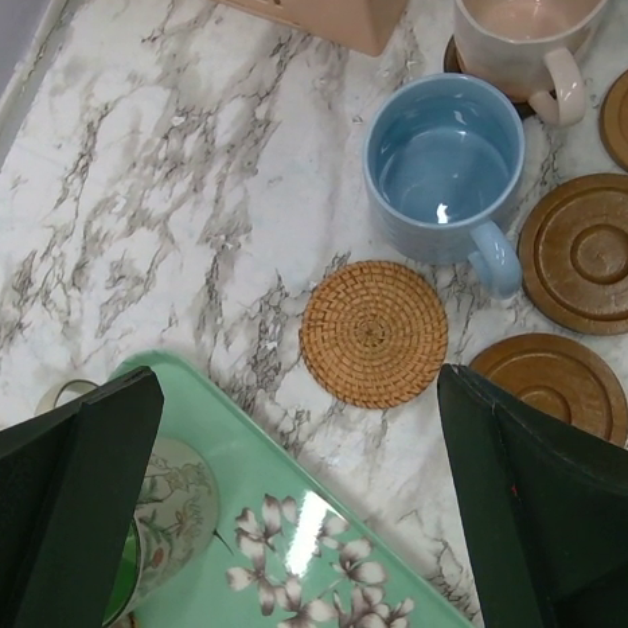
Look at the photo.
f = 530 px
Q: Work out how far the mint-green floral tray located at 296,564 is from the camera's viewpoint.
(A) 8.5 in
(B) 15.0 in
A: (B)
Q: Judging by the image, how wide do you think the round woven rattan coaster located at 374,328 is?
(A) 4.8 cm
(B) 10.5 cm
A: (B)
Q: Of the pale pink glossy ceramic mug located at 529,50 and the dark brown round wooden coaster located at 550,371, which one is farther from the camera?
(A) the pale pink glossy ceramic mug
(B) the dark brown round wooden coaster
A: (B)
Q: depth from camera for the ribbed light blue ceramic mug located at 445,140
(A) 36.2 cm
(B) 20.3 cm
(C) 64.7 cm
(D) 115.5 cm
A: (A)
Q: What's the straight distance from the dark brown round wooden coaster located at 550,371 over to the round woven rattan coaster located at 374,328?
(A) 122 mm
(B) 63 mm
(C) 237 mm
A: (A)
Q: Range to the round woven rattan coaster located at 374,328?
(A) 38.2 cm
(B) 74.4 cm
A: (A)
